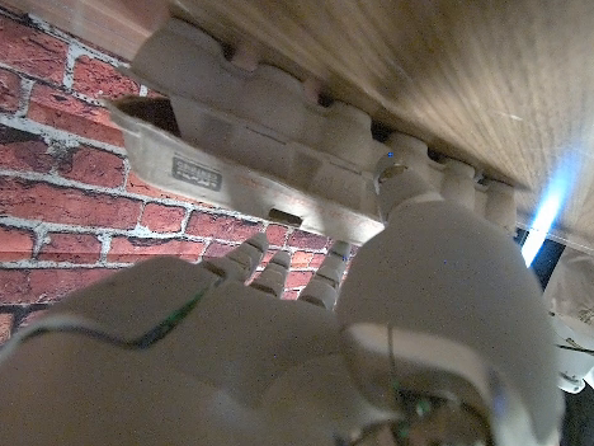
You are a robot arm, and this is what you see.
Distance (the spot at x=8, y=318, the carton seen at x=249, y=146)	64.6 centimetres
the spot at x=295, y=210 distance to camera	15.9 centimetres
